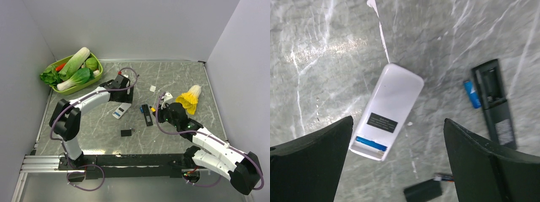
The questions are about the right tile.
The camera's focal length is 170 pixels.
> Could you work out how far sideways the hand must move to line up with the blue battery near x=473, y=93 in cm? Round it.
right 10
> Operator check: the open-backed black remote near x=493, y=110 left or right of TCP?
right
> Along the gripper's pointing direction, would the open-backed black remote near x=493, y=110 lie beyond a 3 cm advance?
yes
